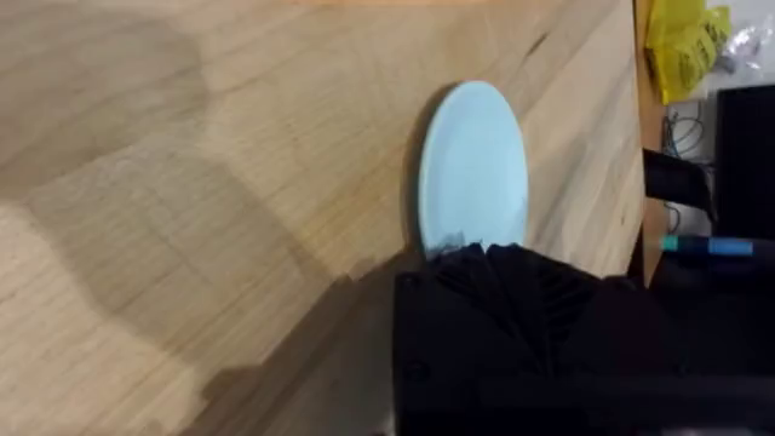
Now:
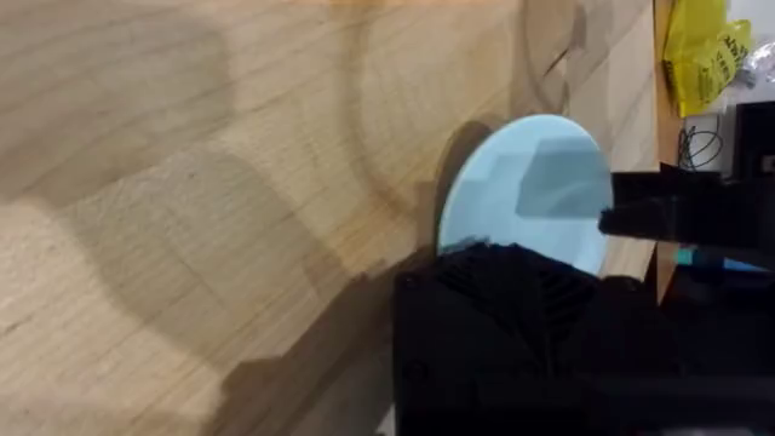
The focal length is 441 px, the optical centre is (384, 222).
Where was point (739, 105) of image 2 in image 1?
[719, 91]
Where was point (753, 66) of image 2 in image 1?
[733, 52]
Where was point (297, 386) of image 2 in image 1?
[285, 365]
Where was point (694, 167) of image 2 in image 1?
[678, 154]
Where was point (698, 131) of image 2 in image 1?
[680, 117]
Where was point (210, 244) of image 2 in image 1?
[192, 223]
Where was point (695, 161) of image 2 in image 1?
[679, 148]
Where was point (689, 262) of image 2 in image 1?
[675, 247]
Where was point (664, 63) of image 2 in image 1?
[646, 51]
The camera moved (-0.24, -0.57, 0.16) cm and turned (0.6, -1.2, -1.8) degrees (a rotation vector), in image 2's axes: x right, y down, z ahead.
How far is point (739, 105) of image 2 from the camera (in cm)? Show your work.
In image 1: (719, 91)
Lens distortion: small
Without the rotation = (719, 91) rotated by (-0.6, 1.2, 1.8) degrees = (737, 105)
Disparity in x = 737 − 739 = -2 px, too small to triangulate
Estimated depth ≈ 177.1 cm
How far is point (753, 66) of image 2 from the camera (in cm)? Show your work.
In image 1: (733, 52)
Lens distortion: small
Without the rotation = (733, 52) rotated by (-0.6, 1.2, 1.8) degrees = (752, 66)
Disparity in x = 752 − 753 = -1 px, too small to triangulate
Estimated depth ≈ 174.1 cm
